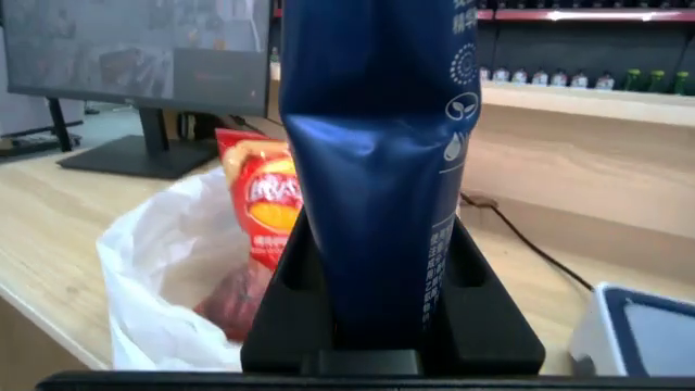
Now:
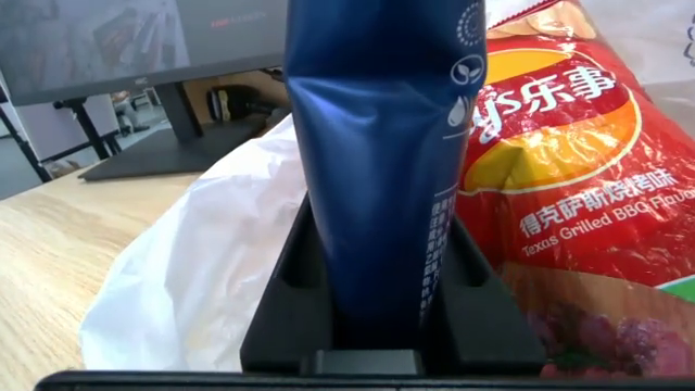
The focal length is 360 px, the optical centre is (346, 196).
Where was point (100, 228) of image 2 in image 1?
[79, 207]
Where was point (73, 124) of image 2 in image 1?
[42, 110]
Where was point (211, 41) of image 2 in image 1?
[193, 86]
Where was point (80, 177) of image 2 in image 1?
[57, 163]
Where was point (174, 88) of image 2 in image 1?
[154, 110]
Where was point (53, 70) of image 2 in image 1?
[56, 74]
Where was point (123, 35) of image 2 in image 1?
[124, 64]
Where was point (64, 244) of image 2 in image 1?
[49, 214]
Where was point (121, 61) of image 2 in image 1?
[117, 82]
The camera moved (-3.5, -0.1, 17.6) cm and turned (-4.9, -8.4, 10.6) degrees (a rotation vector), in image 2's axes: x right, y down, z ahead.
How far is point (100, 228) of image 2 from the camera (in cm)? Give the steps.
In image 1: (79, 207)
Lens distortion: small
With the camera's turn undone = (79, 207) rotated by (4.9, 8.4, -10.6) degrees = (157, 217)
Shift in x = 157 − 100 = 57 px
Pixels from centre = 157 − 346 = -189 px
Depth = (focal length × move right − pixels from centre × move ahead) ÷ shift = (360 × (-3.5) − (-189) × 17.6) ÷ 57 = (-1260 − (-3326.4)) ÷ 57 = 2066.4 ÷ 57 = 36.3 cm
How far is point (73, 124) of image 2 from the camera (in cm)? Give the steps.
In image 1: (42, 110)
Lens distortion: small
With the camera's turn undone = (42, 110) rotated by (4.9, 8.4, -10.6) degrees = (107, 136)
Shift in x = 107 − 73 = 34 px
Pixels from centre = 107 − 346 = -239 px
Depth = (focal length × move right − pixels from centre × move ahead) ÷ shift = (360 × (-3.5) − (-239) × 17.6) ÷ 34 = (-1260 − (-4206.4)) ÷ 34 = 2946.4 ÷ 34 = 86.7 cm
